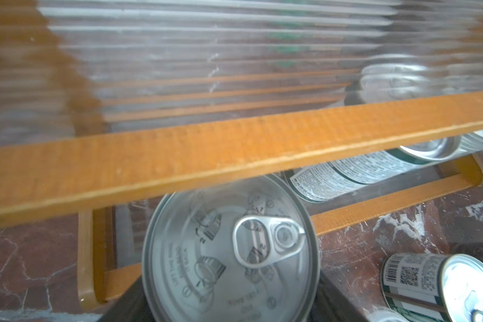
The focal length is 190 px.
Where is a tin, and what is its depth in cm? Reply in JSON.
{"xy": [230, 247], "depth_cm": 8.1}
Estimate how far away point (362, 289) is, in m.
0.21
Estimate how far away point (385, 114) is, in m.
0.08
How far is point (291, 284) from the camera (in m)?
0.08
